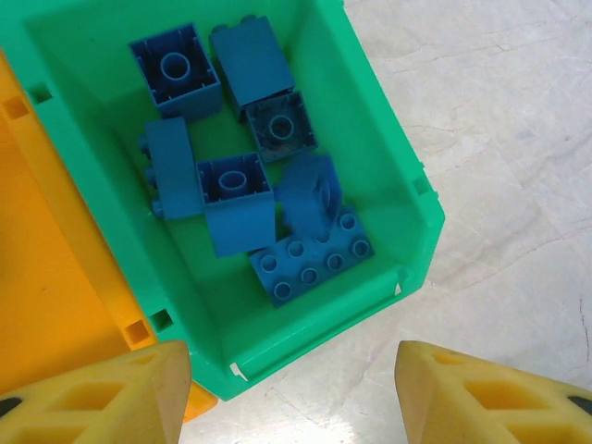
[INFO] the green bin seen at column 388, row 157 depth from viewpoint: 150 mm
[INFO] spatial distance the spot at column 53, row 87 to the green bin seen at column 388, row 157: 127 mm
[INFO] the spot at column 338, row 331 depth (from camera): 186 mm
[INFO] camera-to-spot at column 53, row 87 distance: 125 mm
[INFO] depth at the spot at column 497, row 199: 241 mm
